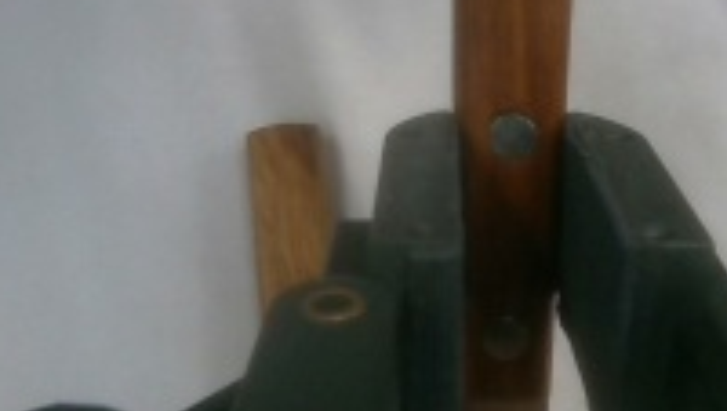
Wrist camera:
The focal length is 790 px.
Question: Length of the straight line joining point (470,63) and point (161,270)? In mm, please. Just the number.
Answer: 107

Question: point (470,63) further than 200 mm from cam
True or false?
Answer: false

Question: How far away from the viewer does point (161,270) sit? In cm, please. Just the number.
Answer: 17.3

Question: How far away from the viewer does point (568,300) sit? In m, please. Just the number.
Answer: 0.087

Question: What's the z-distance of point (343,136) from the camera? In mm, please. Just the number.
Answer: 181

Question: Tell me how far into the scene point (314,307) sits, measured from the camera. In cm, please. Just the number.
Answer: 6.7

